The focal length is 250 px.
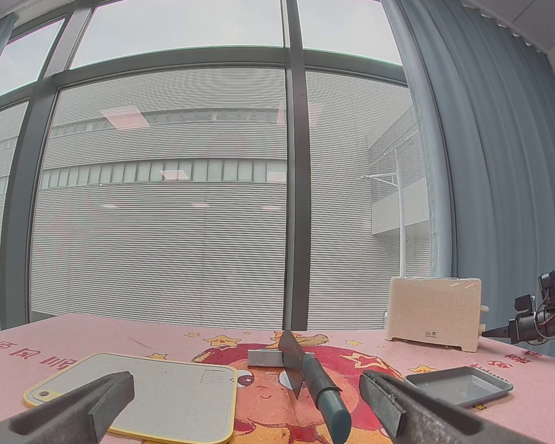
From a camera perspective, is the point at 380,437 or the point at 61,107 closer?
the point at 380,437

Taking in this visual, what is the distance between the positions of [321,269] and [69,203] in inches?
51.07

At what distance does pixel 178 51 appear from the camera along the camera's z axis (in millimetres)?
1127

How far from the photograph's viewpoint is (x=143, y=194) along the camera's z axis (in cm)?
106.4

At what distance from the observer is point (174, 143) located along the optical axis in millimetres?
1119

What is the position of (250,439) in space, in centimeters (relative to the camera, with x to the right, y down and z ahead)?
(-1.9, 21.2, 18.8)

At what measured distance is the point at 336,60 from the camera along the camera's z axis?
1.228 m

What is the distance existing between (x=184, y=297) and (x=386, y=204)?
1.008 m

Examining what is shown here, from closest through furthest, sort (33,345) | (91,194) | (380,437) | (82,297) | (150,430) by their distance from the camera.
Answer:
(150,430)
(380,437)
(33,345)
(82,297)
(91,194)

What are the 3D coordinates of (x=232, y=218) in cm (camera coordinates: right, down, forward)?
(-19.5, -1.9, 108.9)

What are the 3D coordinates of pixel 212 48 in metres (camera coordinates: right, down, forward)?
(-0.306, -0.917, 1.144)

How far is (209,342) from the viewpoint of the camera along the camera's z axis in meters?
0.489

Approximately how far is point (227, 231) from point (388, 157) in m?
0.846

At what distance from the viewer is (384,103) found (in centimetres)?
123.9

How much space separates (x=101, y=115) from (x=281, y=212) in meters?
1.118

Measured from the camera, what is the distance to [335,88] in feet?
4.034

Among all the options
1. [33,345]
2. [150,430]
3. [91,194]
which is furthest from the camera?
[91,194]

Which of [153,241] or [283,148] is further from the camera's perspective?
[283,148]

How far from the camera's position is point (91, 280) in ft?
3.189

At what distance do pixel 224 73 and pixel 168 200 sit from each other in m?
0.737

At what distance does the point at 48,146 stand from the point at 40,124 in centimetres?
15.0

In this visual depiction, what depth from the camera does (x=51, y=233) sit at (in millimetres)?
988

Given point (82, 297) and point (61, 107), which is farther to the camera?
point (61, 107)
